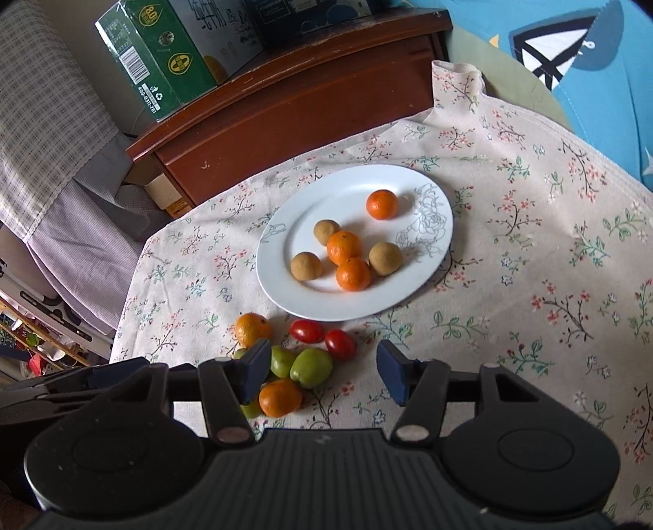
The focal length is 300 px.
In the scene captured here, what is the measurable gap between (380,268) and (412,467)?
0.206m

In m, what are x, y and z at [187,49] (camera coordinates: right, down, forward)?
(-0.167, -0.278, 0.269)

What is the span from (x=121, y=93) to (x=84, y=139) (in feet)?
0.800

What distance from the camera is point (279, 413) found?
201 millimetres

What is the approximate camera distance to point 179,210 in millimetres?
619

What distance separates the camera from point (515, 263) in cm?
21.3

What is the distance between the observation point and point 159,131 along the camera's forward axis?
0.346m

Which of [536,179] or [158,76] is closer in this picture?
[536,179]

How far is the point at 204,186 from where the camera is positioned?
44.4 cm

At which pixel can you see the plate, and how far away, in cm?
(286, 265), 30.8 cm

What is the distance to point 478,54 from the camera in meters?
0.242

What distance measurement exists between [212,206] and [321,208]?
20.8 centimetres

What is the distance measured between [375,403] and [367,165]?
0.267 metres

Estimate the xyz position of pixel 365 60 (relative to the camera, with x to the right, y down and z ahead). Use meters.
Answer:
(0.055, -0.276, 0.318)

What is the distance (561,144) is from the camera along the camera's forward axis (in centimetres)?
17.5

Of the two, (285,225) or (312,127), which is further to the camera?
(312,127)

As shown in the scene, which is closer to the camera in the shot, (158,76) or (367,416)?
(367,416)

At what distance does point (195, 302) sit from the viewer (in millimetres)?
344
